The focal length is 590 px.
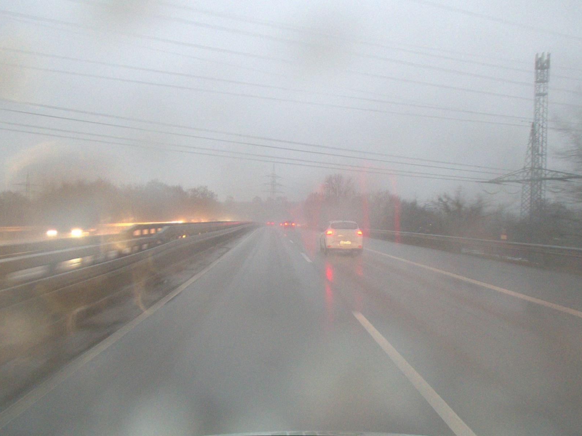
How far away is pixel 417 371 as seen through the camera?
20.1 ft

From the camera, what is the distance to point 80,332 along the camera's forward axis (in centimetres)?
791

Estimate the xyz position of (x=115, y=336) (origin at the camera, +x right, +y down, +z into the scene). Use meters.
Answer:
(-2.27, 1.46, 7.61)

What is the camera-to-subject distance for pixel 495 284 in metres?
14.3

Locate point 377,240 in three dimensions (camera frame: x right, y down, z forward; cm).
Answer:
(369, 91, 2514)

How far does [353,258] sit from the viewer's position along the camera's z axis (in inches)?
990

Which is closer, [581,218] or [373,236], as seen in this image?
[373,236]

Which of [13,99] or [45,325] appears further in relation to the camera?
[45,325]

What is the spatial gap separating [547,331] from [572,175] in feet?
67.8

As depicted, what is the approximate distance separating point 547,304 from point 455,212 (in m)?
27.7

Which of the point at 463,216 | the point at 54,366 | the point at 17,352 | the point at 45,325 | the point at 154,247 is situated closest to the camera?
the point at 54,366

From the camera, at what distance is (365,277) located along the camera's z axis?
2501 cm

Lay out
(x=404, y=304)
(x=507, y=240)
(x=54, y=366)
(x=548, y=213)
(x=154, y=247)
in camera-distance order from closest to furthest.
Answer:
(x=54, y=366) < (x=404, y=304) < (x=154, y=247) < (x=507, y=240) < (x=548, y=213)

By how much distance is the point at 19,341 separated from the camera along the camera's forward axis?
673 centimetres

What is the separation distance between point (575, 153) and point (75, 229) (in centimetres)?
2561

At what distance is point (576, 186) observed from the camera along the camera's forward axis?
26512 millimetres

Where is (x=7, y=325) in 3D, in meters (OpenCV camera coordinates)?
(-3.46, 1.25, 7.17)

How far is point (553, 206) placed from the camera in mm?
27565

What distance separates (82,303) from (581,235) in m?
23.6

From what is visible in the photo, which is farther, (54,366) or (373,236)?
(373,236)

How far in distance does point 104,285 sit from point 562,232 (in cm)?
2257

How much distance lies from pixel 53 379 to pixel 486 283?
11.4m

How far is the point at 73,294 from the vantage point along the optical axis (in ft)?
33.3
